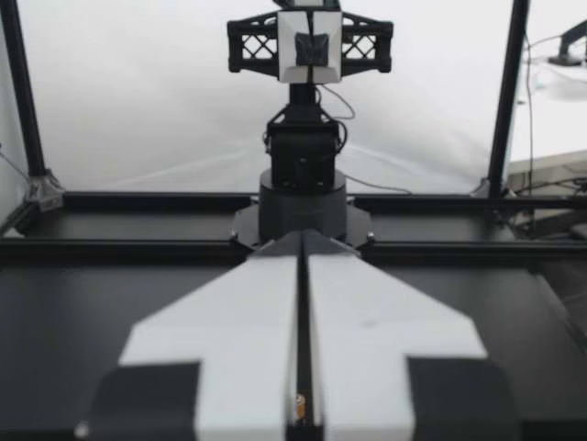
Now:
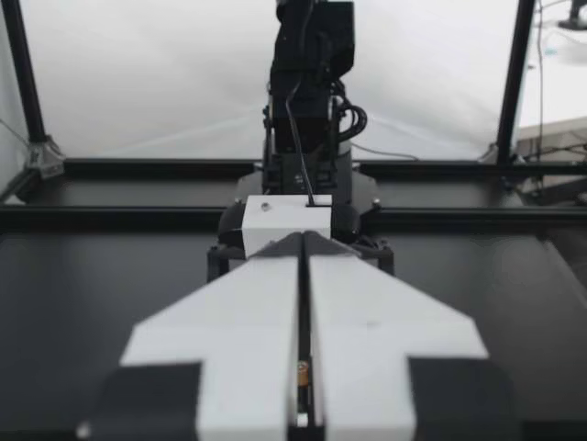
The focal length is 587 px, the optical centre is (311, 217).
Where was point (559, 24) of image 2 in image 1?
[548, 60]
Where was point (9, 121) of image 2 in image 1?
[9, 155]
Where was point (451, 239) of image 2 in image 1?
[444, 272]
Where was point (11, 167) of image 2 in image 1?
[10, 201]
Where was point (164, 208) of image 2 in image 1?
[161, 241]
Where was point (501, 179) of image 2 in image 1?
[492, 213]
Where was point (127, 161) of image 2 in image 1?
[126, 194]
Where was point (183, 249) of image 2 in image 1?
[180, 282]
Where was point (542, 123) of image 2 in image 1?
[532, 158]
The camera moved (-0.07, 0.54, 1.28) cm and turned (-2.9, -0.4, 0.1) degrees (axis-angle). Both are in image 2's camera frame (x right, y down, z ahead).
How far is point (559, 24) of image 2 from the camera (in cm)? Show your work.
Same point in image 1: (548, 60)
Lens distortion: small
With the camera's turn undone = (548, 60) rotated by (2.9, 0.4, -0.1) degrees = (556, 27)
Parallax in x = 556 - 559 = -3 px, too small to triangulate
Estimated depth ~ 153.4 cm
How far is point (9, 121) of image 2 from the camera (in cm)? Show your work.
Same point in image 1: (9, 155)
Lens distortion: small
With the camera's turn undone = (9, 155) rotated by (2.9, 0.4, -0.1) degrees = (12, 126)
Parallax in y = 126 - 121 = 5 px, too small to triangulate
Estimated depth ~ 84.6 cm
